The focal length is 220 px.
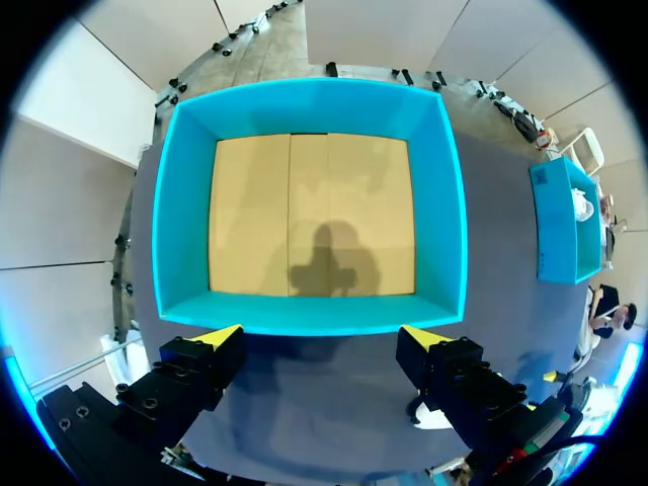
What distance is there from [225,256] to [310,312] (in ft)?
0.59

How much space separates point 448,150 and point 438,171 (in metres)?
0.04

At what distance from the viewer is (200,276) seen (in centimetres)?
31.3

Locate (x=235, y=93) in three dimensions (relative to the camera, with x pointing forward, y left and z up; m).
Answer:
(0.214, 0.116, 0.207)

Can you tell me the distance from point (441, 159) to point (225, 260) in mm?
365

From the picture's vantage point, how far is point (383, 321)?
0.22 m

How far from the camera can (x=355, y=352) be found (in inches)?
13.57

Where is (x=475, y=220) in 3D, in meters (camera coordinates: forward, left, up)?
(0.346, -0.305, 0.056)

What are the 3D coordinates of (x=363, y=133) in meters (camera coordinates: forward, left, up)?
(0.332, -0.073, 0.202)

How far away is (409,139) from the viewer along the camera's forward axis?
12.95 inches

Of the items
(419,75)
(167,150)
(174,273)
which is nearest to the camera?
(167,150)

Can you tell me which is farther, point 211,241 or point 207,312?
point 211,241

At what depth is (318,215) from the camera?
1.115 feet

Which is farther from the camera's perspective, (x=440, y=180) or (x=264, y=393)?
(x=264, y=393)

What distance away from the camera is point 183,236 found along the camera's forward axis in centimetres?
26.4

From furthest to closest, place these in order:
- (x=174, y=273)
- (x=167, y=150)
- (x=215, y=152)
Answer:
1. (x=215, y=152)
2. (x=174, y=273)
3. (x=167, y=150)

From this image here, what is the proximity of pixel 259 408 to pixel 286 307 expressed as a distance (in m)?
0.28

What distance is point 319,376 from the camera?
0.34 metres

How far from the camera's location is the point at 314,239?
0.34 m

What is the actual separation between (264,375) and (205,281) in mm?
204

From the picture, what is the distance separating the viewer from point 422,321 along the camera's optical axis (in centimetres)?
20.7

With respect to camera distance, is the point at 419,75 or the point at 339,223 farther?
the point at 419,75

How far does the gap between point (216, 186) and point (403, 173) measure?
0.33 meters
